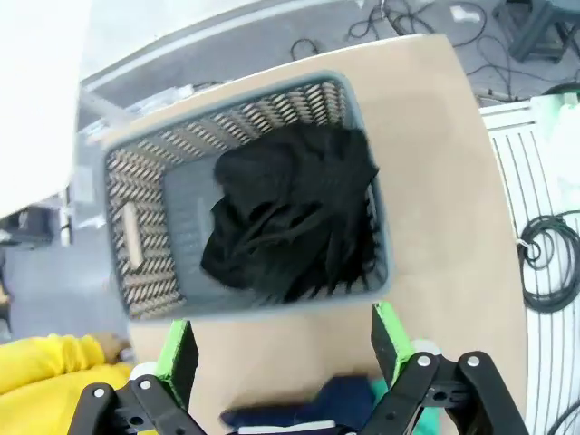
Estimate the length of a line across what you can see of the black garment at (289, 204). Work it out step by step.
Actual size ≈ 17.3 cm
Endpoints: (285, 301), (294, 123)
Size in pixels = √((294 − 285)² + (301 − 123)²) = 178 px
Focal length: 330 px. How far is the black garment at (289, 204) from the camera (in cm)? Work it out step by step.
Depth = focal length × actual size / size in pixels = 330 × 17.3 / 178 = 32.1 cm
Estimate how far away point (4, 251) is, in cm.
187.0
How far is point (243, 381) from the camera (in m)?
0.432
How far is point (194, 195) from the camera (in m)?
0.455
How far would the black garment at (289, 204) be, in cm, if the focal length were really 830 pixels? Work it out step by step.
Depth = focal length × actual size / size in pixels = 830 × 17.3 / 178 = 80.7 cm
